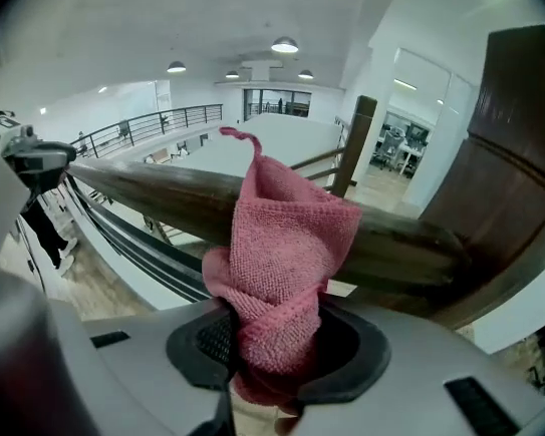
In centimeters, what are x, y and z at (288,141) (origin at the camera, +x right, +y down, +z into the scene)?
(17.2, -84.1, 157.2)

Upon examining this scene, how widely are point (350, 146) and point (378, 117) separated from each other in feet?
4.19

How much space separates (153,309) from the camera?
857 mm

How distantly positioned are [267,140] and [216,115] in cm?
788.7

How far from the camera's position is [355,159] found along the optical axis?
1310mm

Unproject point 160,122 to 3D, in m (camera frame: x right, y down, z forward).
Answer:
(-4.426, -3.697, 4.643)

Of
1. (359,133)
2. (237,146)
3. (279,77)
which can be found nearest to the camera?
(359,133)

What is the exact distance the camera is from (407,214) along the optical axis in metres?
2.07

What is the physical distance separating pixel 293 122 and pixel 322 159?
0.50 metres

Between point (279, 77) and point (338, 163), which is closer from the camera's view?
point (338, 163)

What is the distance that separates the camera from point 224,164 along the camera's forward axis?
204.6cm

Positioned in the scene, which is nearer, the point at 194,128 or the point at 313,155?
the point at 313,155

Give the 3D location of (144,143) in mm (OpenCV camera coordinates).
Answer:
(-4515, -2570, 4147)

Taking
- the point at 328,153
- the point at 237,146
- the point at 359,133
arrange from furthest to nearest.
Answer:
the point at 237,146, the point at 328,153, the point at 359,133

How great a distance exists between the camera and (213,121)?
7.20 m

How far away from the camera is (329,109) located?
5745 millimetres

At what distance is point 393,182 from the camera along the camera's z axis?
10.076ft

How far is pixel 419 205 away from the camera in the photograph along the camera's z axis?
2249 millimetres

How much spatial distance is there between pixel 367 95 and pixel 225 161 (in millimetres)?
2304

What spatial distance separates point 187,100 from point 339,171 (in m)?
7.49

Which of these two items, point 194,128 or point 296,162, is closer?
point 296,162

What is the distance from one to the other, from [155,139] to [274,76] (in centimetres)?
545.3

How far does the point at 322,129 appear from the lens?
1.38 meters
